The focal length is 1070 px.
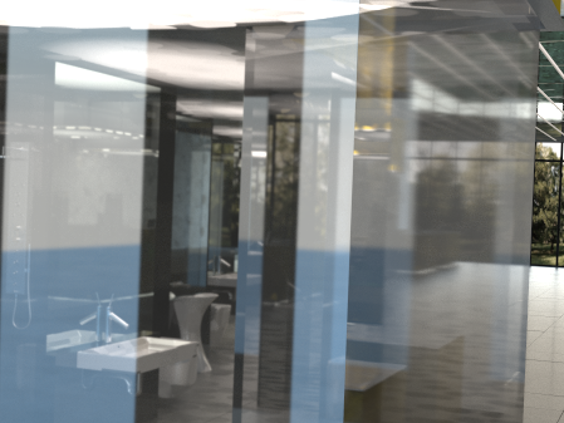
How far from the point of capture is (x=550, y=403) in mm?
14989

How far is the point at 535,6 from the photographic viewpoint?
6861 mm

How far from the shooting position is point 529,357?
1963 cm

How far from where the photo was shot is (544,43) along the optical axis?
858 inches

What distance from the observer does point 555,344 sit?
21.7 metres

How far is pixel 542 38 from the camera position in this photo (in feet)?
69.4

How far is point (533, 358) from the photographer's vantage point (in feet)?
64.0

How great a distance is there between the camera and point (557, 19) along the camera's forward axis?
730 centimetres
